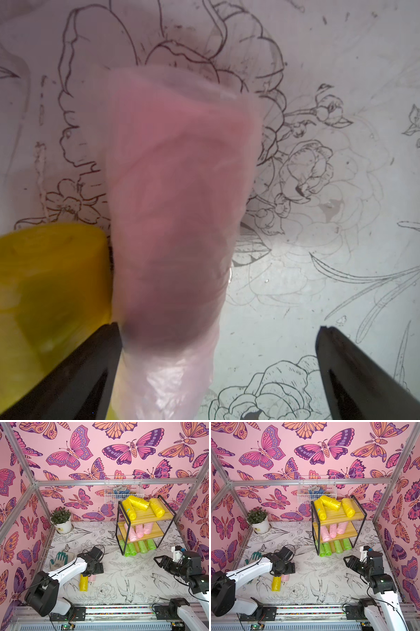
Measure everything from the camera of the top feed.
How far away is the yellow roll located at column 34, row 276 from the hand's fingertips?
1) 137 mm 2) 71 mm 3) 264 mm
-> 2
